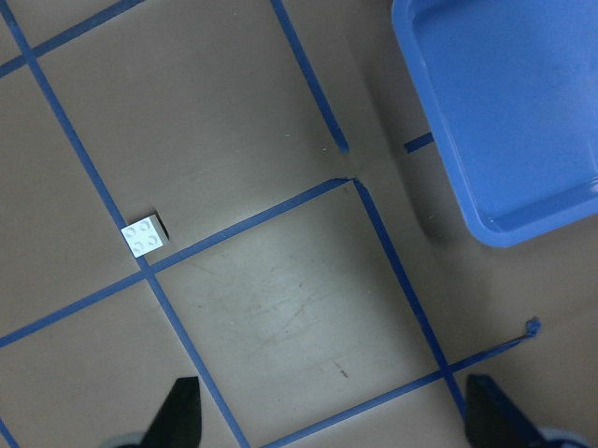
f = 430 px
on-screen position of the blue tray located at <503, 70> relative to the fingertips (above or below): Above.
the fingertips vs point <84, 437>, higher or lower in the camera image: Higher.
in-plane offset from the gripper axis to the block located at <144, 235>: Left: 17.6cm / up: 1.6cm.
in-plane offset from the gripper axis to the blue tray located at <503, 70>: Right: 18.4cm / up: 18.0cm.
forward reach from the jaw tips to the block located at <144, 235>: 29.2cm.
